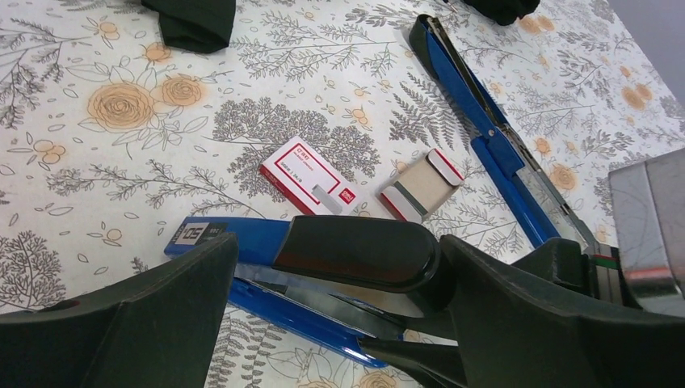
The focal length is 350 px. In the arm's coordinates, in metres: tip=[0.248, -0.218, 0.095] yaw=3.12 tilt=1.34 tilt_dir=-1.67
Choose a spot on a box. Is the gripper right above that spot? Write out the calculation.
Box: at (296, 169)
Where the gripper would land: (339, 241)
Offset right in the image ~ -0.008 m
Offset up in the image ~ 0.077 m
Image right, in the arm's axes = (cos(yaw), sin(yaw)) = (cos(3.12), sin(3.12)) = (-1.000, 0.022)
Image up, in the arm's axes = (-sin(yaw), cos(yaw)) = (-0.022, -1.000)
Move = offset right * image right + offset up * image up = -0.008 * (-1.000, 0.022) + 0.077 * (-0.022, -1.000) = (0.006, -0.077) m
New position = tip + move = (0.248, -0.218) + (0.006, -0.077) = (0.254, -0.295) m
Distance to move = sqrt(0.006**2 + (-0.077)**2) = 0.077 m
Lined up (within 0.02 m)? 0.077 >= 0.02, so no
